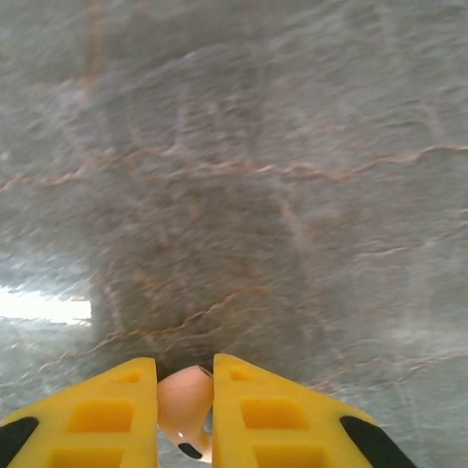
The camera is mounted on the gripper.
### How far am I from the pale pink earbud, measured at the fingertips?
0.7 centimetres

